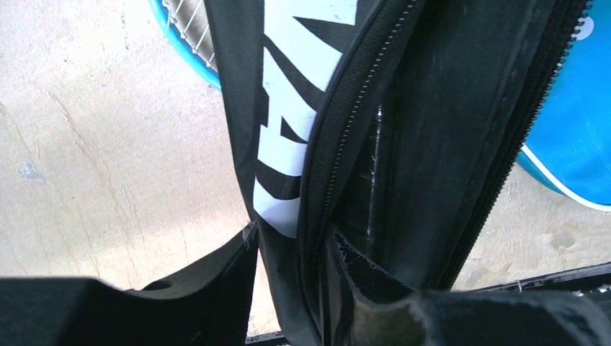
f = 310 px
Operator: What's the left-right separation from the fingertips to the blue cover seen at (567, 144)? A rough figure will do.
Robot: 0.14 m right
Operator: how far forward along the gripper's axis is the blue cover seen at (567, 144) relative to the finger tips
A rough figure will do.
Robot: 0.03 m
